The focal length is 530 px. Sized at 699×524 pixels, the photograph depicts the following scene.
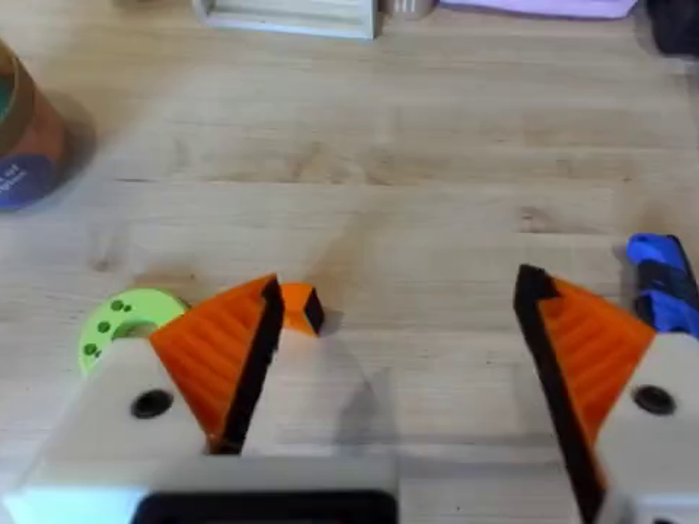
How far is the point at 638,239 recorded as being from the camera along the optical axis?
1.432 ft

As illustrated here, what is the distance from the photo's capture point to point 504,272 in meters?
0.461

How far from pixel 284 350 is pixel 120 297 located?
5.49 inches

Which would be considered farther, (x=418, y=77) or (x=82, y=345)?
(x=418, y=77)

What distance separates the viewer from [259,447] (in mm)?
422

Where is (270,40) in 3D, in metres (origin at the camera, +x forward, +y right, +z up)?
(0.560, -0.082, 0.232)

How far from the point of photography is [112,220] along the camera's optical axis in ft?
1.621

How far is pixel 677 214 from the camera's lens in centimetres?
47.3

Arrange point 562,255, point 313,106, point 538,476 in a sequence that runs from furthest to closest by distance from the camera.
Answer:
point 313,106, point 562,255, point 538,476

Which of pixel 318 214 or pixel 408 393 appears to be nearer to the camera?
pixel 408 393

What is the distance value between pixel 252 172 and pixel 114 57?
203mm

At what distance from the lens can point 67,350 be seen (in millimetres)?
454

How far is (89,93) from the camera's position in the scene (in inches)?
21.43

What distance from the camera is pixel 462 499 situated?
0.401m

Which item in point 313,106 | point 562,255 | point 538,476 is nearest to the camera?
point 538,476

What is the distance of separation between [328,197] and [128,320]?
197 millimetres

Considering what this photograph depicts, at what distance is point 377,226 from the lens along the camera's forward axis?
1.578ft

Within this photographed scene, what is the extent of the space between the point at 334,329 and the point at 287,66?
0.279 meters

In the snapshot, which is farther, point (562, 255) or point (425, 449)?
point (562, 255)

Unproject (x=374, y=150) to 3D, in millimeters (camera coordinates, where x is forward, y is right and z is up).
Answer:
(508, 25, 107)

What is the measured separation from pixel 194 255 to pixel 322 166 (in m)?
0.141

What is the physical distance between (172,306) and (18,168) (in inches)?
6.71

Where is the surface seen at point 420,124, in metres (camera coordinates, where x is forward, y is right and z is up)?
(0.516, 0.069, 0.135)
